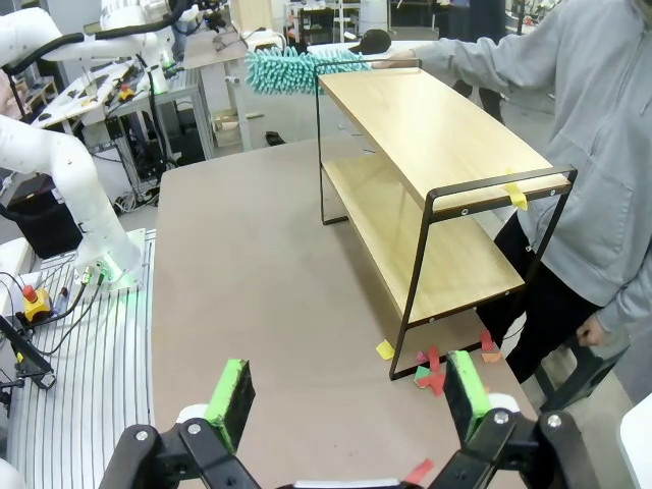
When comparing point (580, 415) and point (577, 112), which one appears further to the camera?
point (580, 415)

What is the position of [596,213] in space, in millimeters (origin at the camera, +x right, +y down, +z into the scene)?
(454, -65, 492)

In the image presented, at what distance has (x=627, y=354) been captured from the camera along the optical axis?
128.8 centimetres

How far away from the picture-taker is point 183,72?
2.213m

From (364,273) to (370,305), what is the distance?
0.258 feet

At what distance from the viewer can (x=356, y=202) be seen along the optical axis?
0.623 meters

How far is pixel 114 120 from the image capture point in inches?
76.92

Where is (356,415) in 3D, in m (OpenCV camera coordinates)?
(0.048, 0.250, 0.525)

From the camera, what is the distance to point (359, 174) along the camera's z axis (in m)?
0.681

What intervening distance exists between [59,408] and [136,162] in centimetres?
204.6

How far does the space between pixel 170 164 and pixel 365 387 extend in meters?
2.175

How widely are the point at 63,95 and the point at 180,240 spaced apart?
2426 mm

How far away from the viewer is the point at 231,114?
10.055 feet

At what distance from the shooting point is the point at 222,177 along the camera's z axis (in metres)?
0.977

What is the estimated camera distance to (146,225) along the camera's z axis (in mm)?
2210

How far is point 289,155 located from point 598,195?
2.651 feet

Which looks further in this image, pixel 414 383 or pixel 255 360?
pixel 255 360

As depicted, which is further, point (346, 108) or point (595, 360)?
point (595, 360)

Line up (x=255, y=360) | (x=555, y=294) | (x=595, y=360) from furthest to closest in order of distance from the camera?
(x=595, y=360) → (x=555, y=294) → (x=255, y=360)

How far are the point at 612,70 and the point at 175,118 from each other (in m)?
2.878

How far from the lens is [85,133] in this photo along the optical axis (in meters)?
2.015

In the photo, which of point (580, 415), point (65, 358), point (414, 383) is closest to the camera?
point (414, 383)

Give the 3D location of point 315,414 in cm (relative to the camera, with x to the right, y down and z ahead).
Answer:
(-1.4, 24.9, 52.9)
